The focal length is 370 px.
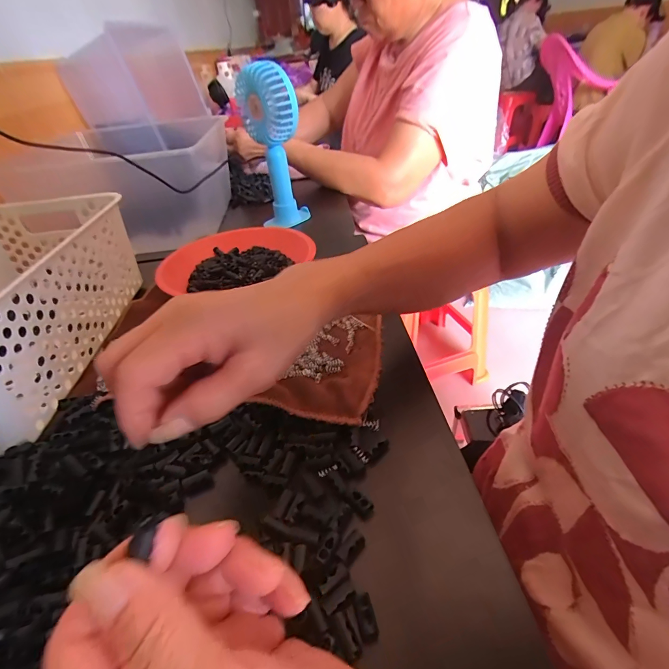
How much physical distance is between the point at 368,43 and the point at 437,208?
448mm

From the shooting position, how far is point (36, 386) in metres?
0.405

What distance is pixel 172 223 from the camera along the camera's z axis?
2.355 ft

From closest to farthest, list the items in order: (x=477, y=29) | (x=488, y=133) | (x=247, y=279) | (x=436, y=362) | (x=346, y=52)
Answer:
(x=247, y=279) → (x=477, y=29) → (x=488, y=133) → (x=436, y=362) → (x=346, y=52)

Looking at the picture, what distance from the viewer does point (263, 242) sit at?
53.3 cm

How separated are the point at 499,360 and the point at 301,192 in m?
0.898

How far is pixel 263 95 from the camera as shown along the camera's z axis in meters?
0.495

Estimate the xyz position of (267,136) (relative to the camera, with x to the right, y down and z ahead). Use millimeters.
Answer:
(-99, -294, 549)

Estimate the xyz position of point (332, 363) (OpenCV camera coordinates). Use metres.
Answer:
(-0.002, 0.026, 0.335)

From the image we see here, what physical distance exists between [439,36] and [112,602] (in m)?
0.910

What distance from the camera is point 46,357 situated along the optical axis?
0.421m

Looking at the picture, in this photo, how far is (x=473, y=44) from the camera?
27.79 inches

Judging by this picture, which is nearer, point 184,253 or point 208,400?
point 208,400

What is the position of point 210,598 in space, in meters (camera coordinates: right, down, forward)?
(-0.048, 0.102, 0.143)

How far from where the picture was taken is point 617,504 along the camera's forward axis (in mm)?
197

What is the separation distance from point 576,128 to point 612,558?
276 millimetres

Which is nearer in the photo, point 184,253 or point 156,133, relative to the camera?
point 184,253

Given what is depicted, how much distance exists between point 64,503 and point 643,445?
1.129ft

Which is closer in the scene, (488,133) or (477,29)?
(477,29)

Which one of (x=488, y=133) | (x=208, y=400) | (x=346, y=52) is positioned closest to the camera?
(x=208, y=400)

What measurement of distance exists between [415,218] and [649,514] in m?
0.813

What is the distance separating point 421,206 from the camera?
0.872 meters

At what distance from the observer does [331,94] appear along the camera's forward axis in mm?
1029
